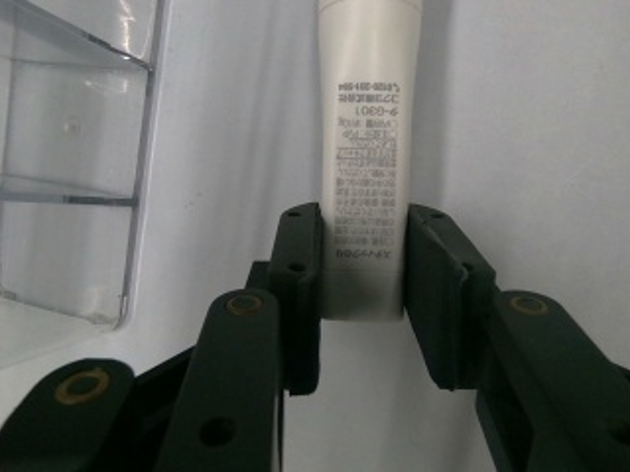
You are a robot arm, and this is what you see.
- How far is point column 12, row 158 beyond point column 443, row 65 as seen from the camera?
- 4.3 centimeters.
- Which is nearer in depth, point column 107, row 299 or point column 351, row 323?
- I'd say point column 351, row 323.
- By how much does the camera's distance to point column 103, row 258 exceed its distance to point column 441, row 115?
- About 3.3 centimeters.
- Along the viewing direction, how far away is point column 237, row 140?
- Roughly 12.8 centimeters.
